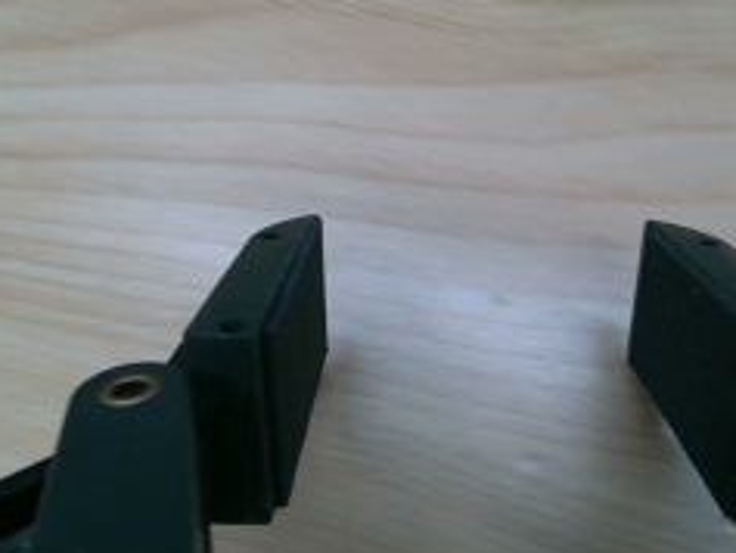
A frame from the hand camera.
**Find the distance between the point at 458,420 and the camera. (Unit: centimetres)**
About 11cm.

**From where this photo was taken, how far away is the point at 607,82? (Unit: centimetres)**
About 14cm.

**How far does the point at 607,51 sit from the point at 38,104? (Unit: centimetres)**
About 12cm.

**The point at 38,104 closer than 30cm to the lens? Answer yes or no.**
Yes.

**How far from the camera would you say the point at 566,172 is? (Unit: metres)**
About 0.13m.

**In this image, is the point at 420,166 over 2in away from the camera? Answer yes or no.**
Yes.

